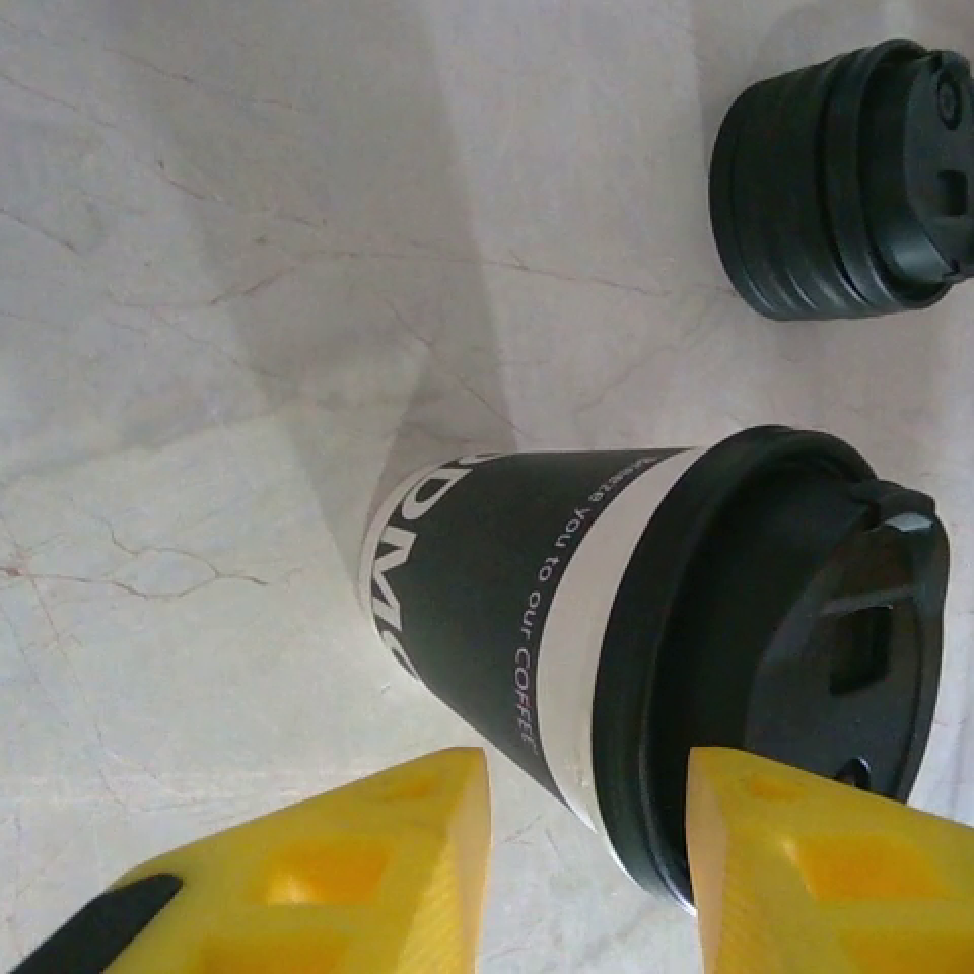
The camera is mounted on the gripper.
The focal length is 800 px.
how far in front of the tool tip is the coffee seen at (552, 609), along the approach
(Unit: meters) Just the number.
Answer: 0.04
